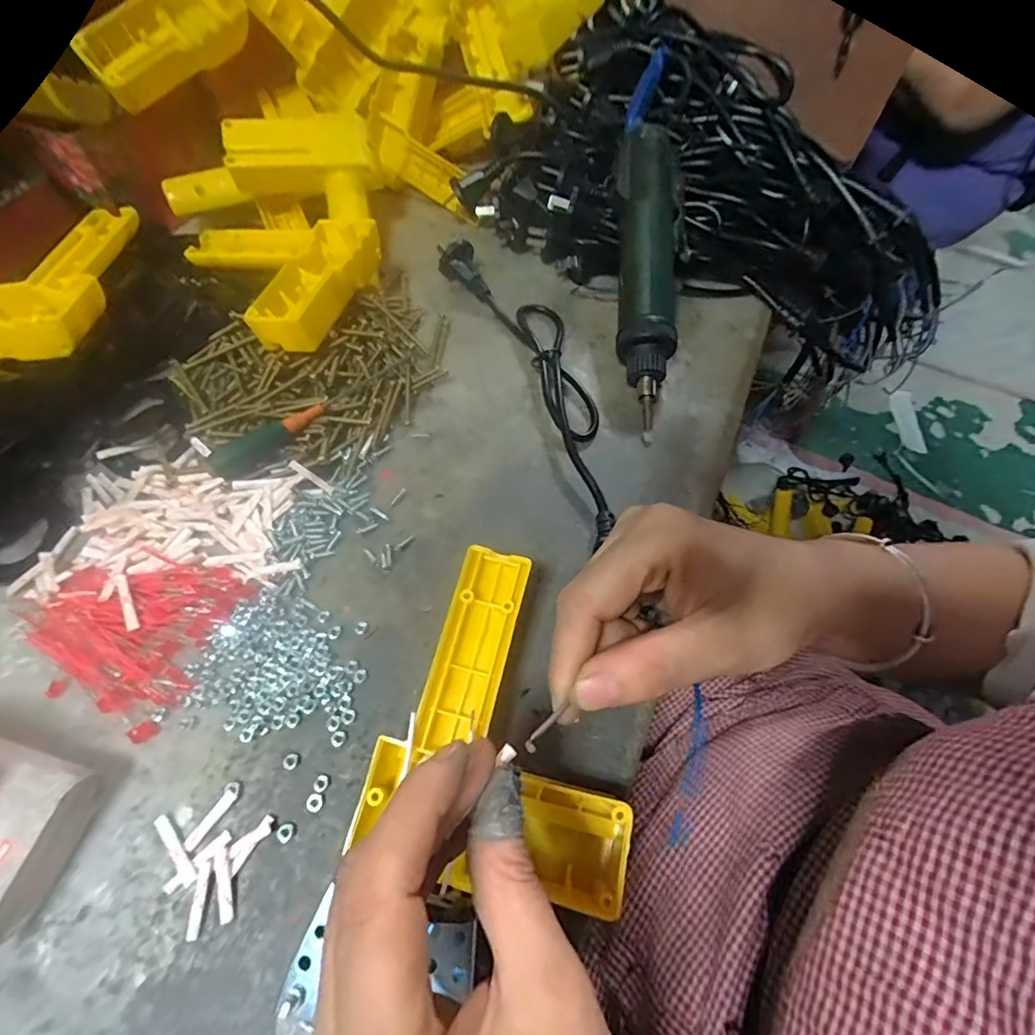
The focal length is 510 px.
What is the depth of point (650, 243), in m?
0.360
